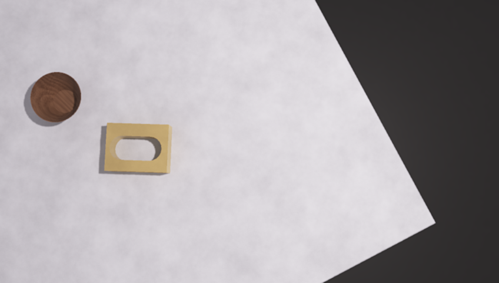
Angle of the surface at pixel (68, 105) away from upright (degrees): 90 degrees
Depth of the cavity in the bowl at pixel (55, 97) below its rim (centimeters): 4.3 centimeters
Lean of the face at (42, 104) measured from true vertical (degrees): 27 degrees
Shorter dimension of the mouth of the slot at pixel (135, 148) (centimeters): 4.1 centimeters
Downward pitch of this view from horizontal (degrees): 85 degrees
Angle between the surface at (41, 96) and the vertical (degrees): 27 degrees
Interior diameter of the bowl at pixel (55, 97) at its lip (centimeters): 8.4 centimeters
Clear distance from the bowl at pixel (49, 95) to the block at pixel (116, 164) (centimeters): 5.2 centimeters
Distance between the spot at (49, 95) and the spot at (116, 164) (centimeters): 17.7 centimeters
